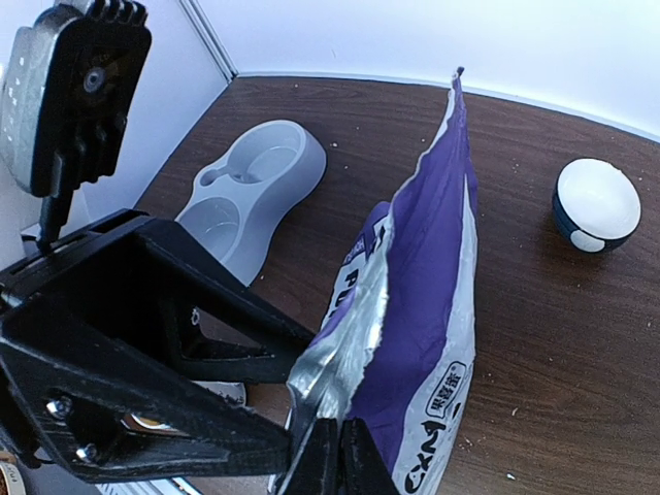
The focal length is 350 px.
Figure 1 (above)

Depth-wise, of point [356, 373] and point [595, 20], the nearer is point [356, 373].
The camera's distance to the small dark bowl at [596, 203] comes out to 34.5 centimeters.
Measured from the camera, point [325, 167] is 52.2 centimeters away.
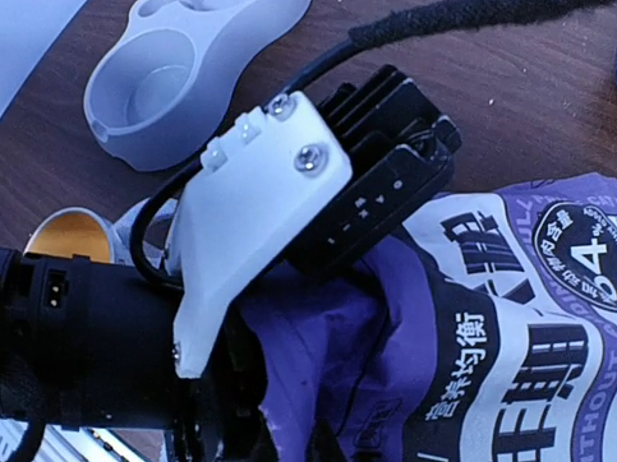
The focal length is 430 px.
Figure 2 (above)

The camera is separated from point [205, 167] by 12.1 centimeters.
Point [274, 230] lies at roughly 9.3 centimeters from the camera.
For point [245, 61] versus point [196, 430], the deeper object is point [245, 61].
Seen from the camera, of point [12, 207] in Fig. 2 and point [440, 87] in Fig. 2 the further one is point [12, 207] in Fig. 2.
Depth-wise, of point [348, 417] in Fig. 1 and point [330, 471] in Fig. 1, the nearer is point [330, 471] in Fig. 1.
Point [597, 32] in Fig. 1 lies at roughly 33.5 centimeters from the camera.
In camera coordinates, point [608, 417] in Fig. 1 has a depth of 25.8 centimeters.
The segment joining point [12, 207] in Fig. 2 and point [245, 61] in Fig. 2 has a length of 32.8 centimeters.
